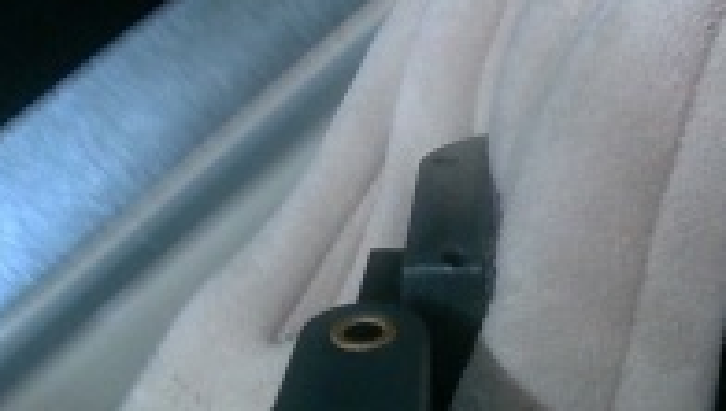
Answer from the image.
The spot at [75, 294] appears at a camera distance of 0.179 m.
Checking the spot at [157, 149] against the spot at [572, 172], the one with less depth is the spot at [572, 172].
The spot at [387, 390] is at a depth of 0.067 m.
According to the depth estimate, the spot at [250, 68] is 1.255 m from the camera.
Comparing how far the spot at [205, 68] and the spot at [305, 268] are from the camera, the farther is the spot at [205, 68].
